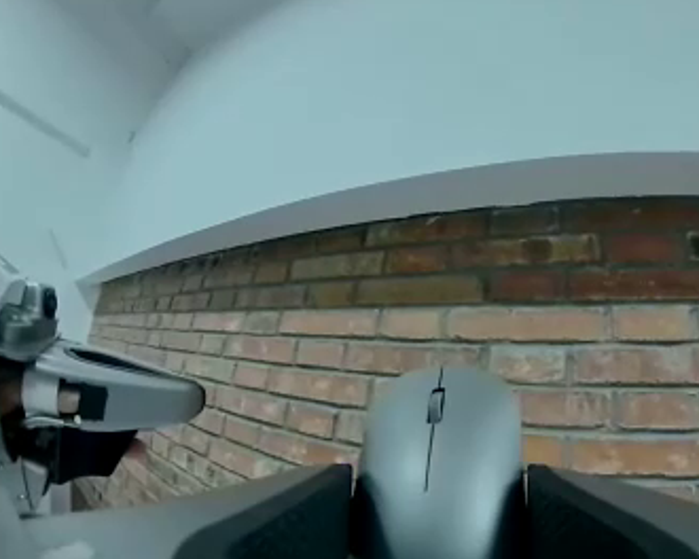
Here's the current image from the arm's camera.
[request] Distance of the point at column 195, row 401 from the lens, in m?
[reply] About 0.19m from the camera.
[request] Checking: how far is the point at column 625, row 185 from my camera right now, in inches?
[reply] Approximately 12in.
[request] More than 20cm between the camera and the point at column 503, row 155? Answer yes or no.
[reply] yes
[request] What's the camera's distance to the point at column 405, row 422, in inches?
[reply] 4in from the camera.
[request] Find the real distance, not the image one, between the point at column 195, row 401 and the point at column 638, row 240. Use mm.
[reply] I get 535mm.
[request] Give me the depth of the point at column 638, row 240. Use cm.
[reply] It's about 33cm away.
